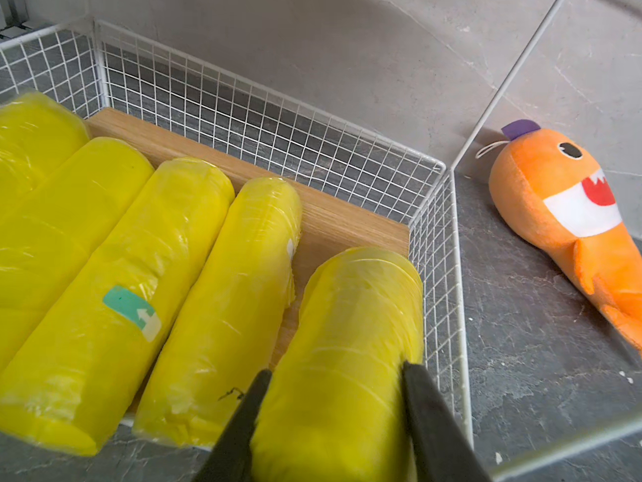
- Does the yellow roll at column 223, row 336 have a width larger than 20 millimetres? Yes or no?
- Yes.
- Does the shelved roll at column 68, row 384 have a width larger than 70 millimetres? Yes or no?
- No.
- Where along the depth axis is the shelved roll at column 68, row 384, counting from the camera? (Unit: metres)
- 0.120 metres.
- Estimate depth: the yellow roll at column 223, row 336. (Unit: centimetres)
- 14.6 centimetres.
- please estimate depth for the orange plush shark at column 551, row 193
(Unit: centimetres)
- 32.0 centimetres.
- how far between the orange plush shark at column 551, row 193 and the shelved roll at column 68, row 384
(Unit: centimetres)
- 36.7 centimetres.
